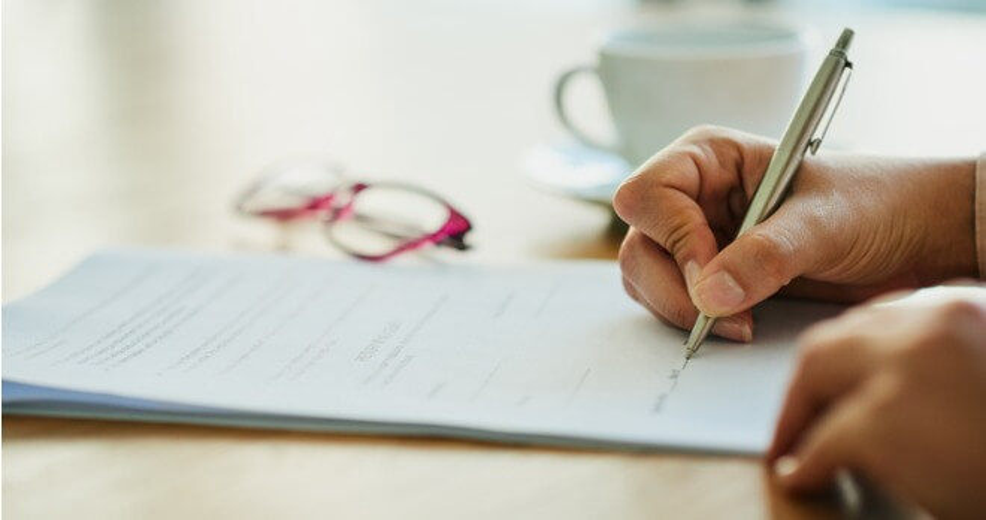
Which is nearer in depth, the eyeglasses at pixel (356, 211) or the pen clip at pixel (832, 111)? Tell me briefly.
The pen clip, it seems.

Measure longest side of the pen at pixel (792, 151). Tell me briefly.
That's around 5.3 inches.

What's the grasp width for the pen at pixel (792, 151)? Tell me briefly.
My estimate is 0.4 inches.

